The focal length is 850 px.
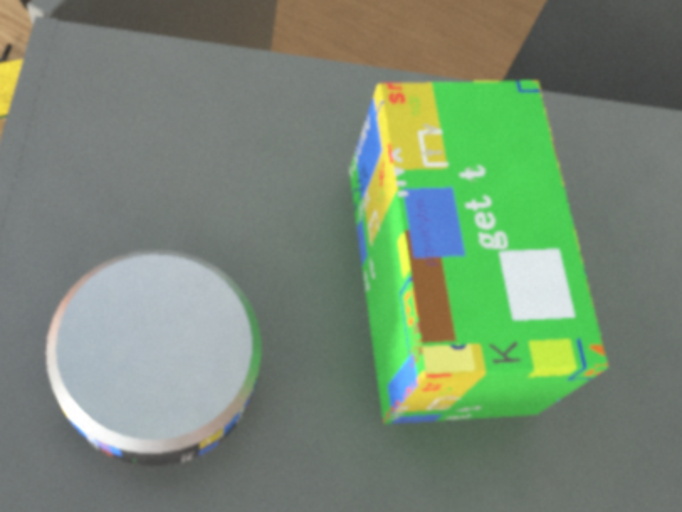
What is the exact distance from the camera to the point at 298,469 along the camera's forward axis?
35.4 centimetres

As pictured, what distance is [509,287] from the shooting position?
323mm

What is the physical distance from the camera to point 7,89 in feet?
3.537

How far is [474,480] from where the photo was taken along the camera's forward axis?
0.364 m

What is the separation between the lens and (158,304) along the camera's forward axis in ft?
1.107

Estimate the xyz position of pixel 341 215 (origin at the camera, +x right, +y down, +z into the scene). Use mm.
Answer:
(0, -19, 407)

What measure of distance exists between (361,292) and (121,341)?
116 mm

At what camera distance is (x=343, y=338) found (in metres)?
0.382

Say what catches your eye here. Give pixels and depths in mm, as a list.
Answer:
- box (469, 254): 327 mm

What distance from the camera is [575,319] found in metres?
0.322

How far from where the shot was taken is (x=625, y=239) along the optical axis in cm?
42.6

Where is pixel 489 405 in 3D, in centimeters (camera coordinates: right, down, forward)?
(6.1, 6.2, 35.5)
